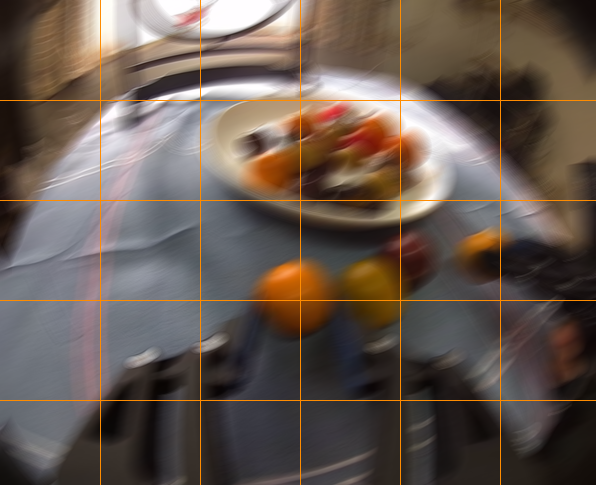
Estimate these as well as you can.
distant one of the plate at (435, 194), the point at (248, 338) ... plate at (435, 194)
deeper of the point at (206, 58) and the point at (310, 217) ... point at (206, 58)
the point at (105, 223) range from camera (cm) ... 15.3
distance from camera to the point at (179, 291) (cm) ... 13.1
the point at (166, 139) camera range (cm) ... 20.7
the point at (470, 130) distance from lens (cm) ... 78.9
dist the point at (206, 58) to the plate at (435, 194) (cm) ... 113.2
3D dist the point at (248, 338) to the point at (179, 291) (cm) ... 7.0
